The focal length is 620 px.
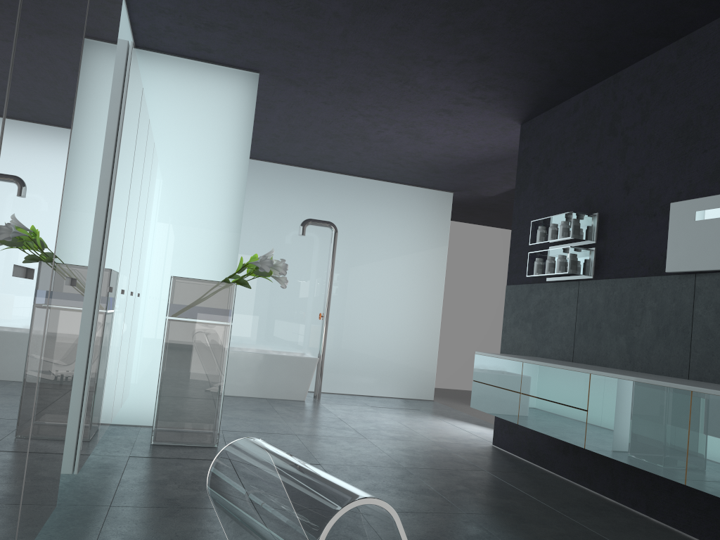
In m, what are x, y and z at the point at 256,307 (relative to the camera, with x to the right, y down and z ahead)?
(-1.72, 0.40, 10.34)

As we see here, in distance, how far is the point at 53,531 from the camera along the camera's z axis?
3.25 metres

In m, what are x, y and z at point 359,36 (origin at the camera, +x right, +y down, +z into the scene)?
(0.00, -2.21, 5.56)

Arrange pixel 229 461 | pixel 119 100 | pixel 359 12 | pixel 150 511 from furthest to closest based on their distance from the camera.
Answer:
pixel 359 12 > pixel 150 511 > pixel 119 100 > pixel 229 461

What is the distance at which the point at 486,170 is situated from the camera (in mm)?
9632

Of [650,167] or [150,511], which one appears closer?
[150,511]

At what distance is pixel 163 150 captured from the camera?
6.34m

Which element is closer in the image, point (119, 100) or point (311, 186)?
point (119, 100)

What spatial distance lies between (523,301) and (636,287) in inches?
70.6

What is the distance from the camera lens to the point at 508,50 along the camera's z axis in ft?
18.2

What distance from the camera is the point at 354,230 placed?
10.8 metres

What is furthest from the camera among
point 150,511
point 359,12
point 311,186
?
point 311,186

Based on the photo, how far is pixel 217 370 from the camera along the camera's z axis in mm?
5645

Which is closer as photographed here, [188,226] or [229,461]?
[229,461]

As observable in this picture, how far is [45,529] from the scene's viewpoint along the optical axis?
10.7ft

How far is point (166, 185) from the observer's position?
6340mm

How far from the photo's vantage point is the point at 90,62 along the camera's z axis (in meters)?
2.19

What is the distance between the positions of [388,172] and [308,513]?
9.36 meters

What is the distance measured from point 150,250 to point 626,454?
4672mm

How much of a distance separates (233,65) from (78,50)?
4.80 metres

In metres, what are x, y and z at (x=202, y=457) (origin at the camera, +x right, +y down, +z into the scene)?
(-1.32, 1.45, 5.19)

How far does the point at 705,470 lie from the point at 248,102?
17.4ft

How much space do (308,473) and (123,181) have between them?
2.51 m
